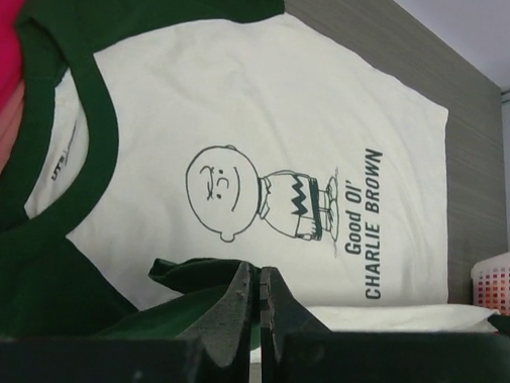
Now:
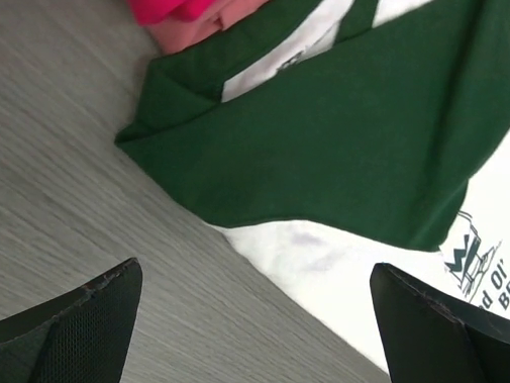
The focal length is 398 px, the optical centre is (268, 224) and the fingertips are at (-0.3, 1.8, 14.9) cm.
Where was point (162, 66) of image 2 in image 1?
out of view
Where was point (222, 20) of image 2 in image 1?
out of view
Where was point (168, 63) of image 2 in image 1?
out of view
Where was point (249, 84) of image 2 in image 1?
[40, 198]
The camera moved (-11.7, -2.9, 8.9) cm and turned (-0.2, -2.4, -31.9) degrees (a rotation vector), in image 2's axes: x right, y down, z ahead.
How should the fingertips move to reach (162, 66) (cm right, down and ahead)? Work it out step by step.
Same point in image 1: out of view, so can't triangulate
Estimated depth ≈ 19.2 cm
Right of the camera = (x − centre x) × depth / focal length = (162 − 268) × 19.2 / 398 = -5.1 cm
Down from the camera = (y − centre y) × depth / focal length = (66 − 224) × 19.2 / 398 = -7.6 cm
From the fingertips = (right, down, depth) − fingertips = (-5.1, -7.6, 19.2) − (-0.3, 1.8, 14.9) = (-4.8, -9.4, 4.3) cm
Between the fingers? no
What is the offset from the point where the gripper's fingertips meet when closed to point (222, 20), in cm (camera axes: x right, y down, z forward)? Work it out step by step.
Same point in image 1: out of view, so can't triangulate
Estimated depth ≈ 19.6 cm
Right of the camera = (x − centre x) × depth / focal length = (222 − 268) × 19.6 / 398 = -2.3 cm
Down from the camera = (y − centre y) × depth / focal length = (20 − 224) × 19.6 / 398 = -10.0 cm
From the fingertips = (right, down, depth) − fingertips = (-2.3, -10.0, 19.6) − (-0.3, 1.8, 14.9) = (-2.0, -11.8, 4.7) cm
Between the fingers? no
